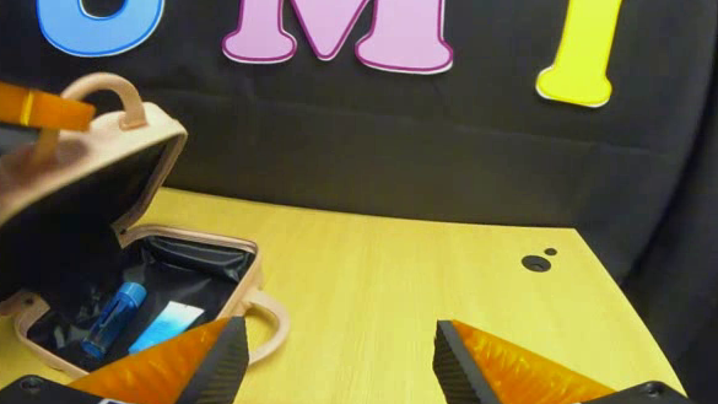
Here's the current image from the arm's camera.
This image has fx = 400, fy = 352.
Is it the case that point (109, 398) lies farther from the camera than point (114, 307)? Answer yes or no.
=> no
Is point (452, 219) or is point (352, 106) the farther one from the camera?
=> That's point (452, 219).
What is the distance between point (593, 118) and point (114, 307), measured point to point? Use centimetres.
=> roughly 84.3 cm
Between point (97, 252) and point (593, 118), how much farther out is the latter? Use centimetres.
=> Point (593, 118) sits 15.1 cm further back.
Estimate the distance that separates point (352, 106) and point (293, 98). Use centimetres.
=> About 9.8 cm, straight-line.
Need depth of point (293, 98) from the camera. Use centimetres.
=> The camera is 61.6 cm from point (293, 98).
